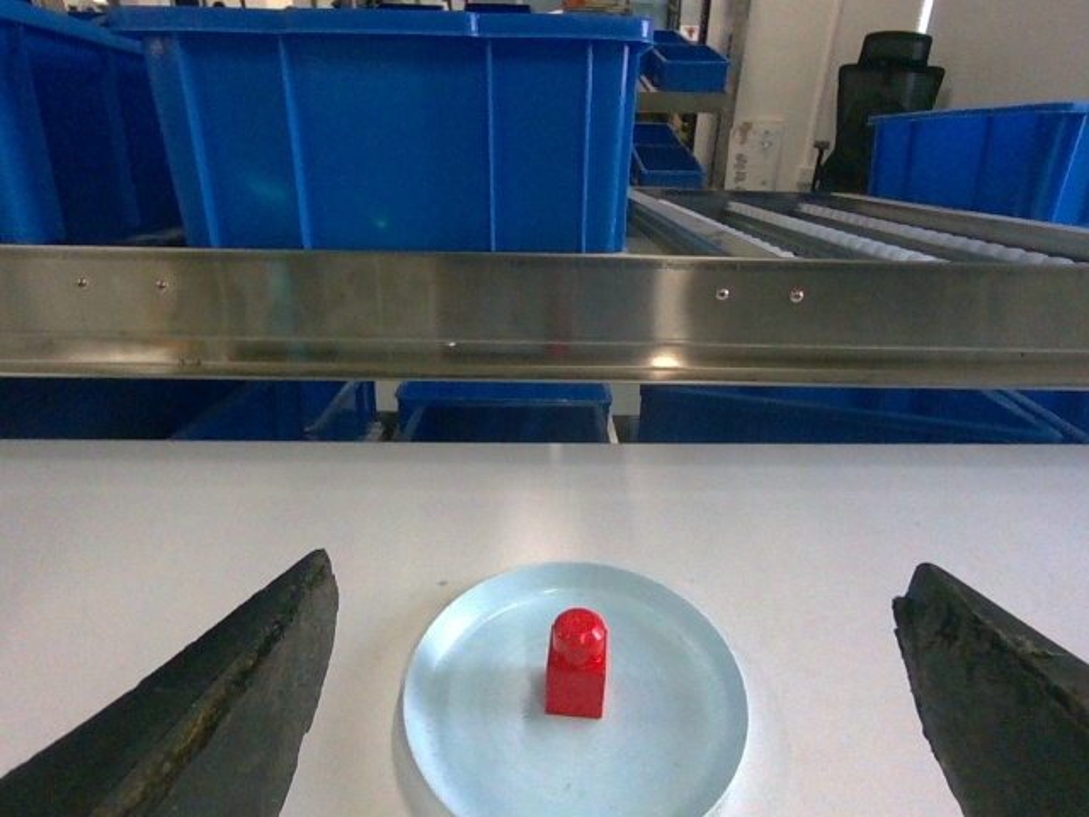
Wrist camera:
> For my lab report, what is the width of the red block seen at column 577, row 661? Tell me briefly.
About 3.0 cm.
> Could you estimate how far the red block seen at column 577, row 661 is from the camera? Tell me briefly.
Roughly 34.2 cm from the viewpoint.
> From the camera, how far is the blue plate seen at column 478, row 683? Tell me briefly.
The blue plate seen at column 478, row 683 sits about 37.5 cm away.
